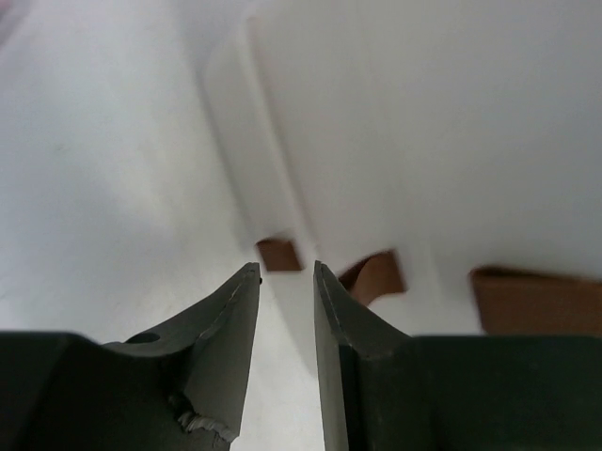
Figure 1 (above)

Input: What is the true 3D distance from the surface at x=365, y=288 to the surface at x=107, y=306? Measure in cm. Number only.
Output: 16.0
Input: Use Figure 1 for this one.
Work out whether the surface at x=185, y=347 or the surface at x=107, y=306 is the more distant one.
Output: surface at x=107, y=306
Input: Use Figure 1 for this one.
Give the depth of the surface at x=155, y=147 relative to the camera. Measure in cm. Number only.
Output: 23.5
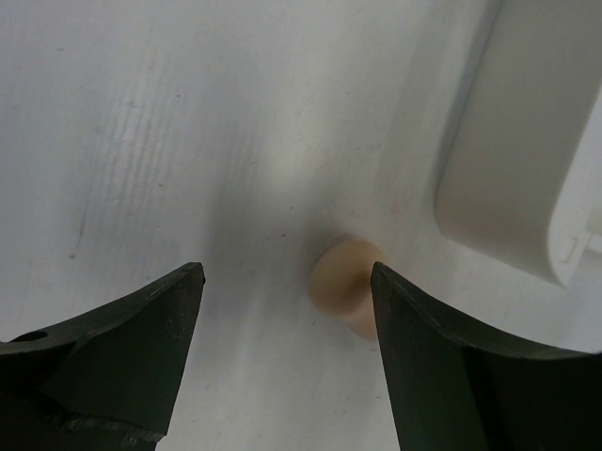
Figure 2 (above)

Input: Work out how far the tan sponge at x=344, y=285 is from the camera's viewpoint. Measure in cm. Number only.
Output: 16.0
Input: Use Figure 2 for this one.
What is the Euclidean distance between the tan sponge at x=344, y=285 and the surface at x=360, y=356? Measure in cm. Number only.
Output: 6.2
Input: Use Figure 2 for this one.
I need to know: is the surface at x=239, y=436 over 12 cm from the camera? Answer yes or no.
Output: Yes
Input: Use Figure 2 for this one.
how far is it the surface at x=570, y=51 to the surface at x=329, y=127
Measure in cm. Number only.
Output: 9.4
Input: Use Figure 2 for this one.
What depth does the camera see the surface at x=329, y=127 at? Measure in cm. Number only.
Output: 17.4
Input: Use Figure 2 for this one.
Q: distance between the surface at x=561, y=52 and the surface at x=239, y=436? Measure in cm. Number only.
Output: 22.8
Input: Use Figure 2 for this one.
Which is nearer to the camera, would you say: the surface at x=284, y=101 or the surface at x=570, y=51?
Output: surface at x=570, y=51
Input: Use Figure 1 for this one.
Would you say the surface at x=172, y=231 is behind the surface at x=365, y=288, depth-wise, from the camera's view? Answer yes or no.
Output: Yes
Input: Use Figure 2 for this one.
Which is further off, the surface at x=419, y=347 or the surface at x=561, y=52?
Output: surface at x=561, y=52
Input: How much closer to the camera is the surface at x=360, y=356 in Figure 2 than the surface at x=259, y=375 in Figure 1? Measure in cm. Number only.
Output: 7.1
